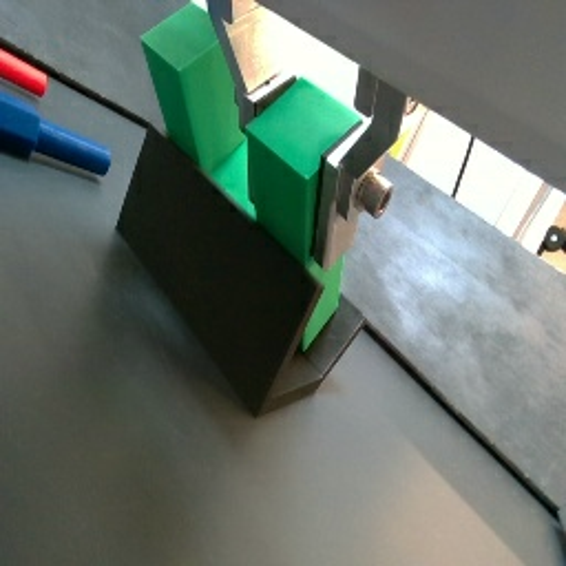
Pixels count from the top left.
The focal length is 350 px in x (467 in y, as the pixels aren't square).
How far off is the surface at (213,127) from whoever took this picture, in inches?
6.6in
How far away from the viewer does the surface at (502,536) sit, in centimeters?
19.0cm
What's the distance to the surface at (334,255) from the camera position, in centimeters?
13.2cm
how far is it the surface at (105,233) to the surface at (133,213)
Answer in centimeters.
1.7cm
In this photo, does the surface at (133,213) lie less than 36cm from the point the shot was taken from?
yes
